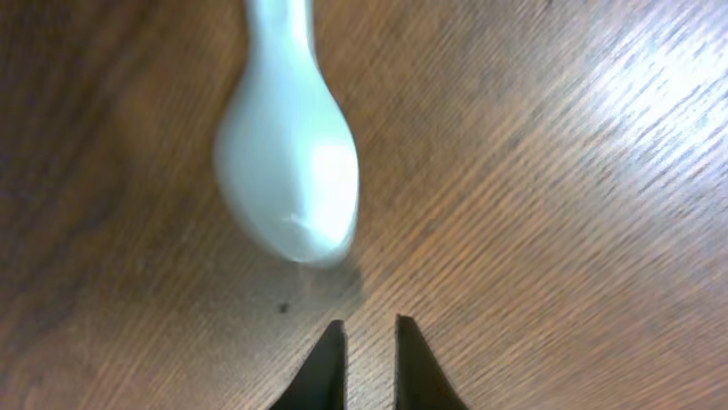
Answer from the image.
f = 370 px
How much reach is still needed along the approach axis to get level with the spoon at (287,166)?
Along the gripper's pointing direction, the spoon at (287,166) lies ahead of the fingertips by 0.7 in.

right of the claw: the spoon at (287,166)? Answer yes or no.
No.

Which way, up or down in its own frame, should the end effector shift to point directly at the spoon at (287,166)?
In the gripper's frame, the vertical direction toward the spoon at (287,166) is up.

